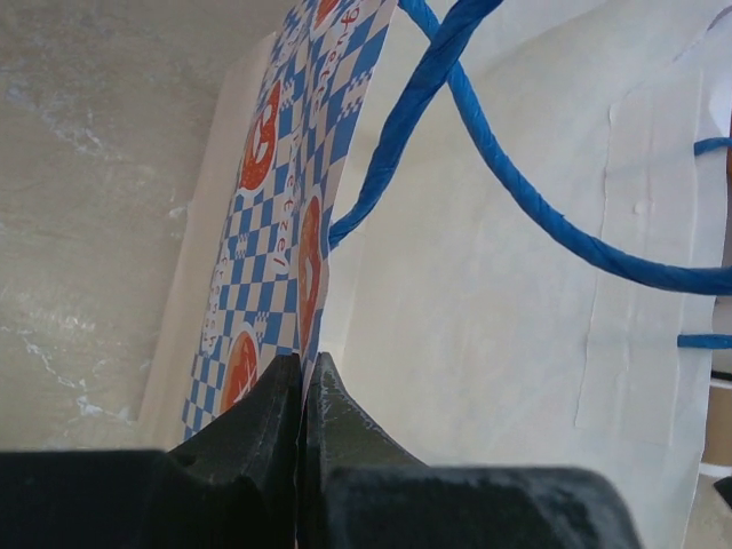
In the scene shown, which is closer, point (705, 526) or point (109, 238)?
point (109, 238)

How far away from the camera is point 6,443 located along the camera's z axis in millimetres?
305

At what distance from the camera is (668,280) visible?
0.475 ft

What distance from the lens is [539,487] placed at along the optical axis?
0.033 m

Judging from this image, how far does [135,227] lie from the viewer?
355mm

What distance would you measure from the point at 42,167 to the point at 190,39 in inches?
6.10

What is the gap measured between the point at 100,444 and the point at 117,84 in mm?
266

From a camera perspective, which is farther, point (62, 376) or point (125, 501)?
point (62, 376)

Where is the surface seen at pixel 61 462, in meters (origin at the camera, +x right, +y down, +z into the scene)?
(-0.021, 0.013, 0.032)

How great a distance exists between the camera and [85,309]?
334mm

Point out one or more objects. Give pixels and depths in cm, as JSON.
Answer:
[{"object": "upright checkered paper bag", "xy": [285, 206], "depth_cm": 16.0}]

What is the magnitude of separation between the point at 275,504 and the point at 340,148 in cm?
8.8

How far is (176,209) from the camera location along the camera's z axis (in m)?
0.369

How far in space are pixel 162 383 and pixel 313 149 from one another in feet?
0.897

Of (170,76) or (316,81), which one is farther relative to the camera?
(170,76)

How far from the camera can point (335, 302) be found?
0.369 meters

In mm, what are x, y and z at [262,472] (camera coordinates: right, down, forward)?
(-13, 25, 61)

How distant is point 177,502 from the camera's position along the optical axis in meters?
0.036
